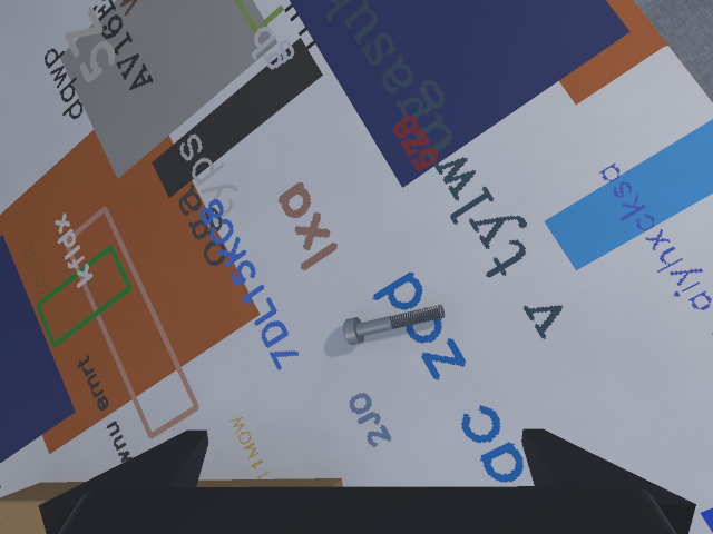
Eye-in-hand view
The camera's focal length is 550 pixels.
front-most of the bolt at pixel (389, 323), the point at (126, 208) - The bolt at pixel (389, 323).
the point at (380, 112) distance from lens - 24.4 centimetres.
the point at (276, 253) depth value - 26.1 centimetres.
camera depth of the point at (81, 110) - 30.8 centimetres.
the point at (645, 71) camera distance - 20.6 centimetres.
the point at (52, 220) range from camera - 31.5 centimetres.
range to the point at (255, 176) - 26.6 centimetres.
